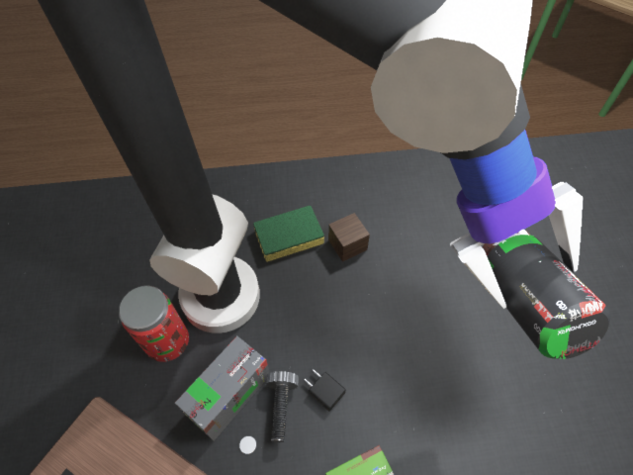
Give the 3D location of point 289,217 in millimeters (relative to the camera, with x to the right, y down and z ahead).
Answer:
(-49, -36, 899)

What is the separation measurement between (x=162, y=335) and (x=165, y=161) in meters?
0.303

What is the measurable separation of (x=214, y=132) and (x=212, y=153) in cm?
12.1

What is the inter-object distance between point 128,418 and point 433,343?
0.475 metres

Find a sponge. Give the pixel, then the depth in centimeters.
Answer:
(289, 233), 88.1 centimeters

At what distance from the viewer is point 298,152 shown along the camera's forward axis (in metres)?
2.042

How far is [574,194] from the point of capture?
46.0cm

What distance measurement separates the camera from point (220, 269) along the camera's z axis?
26.15 inches

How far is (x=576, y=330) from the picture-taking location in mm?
470

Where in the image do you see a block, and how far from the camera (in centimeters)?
(348,237), 84.8 centimeters

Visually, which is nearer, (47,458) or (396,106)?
(396,106)

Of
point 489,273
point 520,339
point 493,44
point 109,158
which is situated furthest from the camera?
point 109,158

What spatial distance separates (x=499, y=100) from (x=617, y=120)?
217.6 cm

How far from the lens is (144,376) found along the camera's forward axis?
2.541 ft

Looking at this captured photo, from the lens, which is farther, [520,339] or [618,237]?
[618,237]

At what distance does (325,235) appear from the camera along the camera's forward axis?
2.989 ft

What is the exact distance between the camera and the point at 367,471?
673 mm

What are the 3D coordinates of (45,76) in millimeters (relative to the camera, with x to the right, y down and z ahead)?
(-1246, -738, 2303)

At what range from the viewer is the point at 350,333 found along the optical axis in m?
0.809

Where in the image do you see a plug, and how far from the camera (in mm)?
(325, 390), 741 mm

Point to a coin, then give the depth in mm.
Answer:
(247, 444), 718 mm
